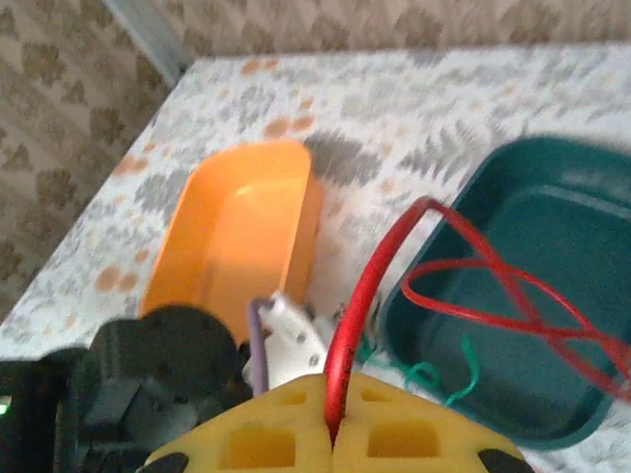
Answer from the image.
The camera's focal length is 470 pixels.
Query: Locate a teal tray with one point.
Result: x=608, y=211
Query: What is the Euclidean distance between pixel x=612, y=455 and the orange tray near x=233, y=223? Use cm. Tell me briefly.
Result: Close to 43.4 cm.
